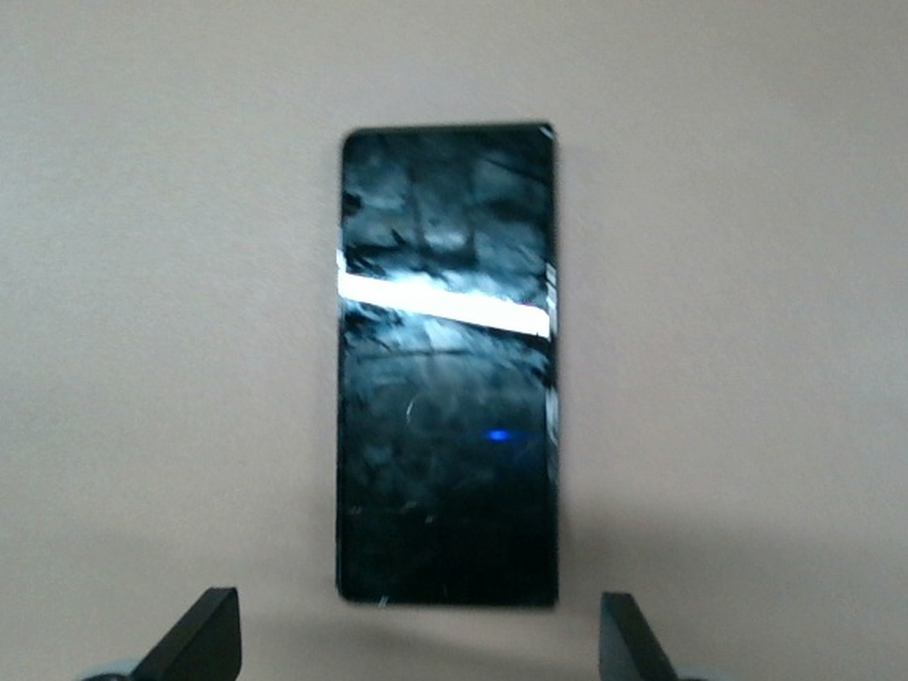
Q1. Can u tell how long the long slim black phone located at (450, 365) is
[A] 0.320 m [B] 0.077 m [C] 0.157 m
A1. [C]

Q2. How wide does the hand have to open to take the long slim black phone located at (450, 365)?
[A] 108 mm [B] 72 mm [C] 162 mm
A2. [B]

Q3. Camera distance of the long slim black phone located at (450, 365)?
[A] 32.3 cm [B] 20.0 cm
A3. [B]

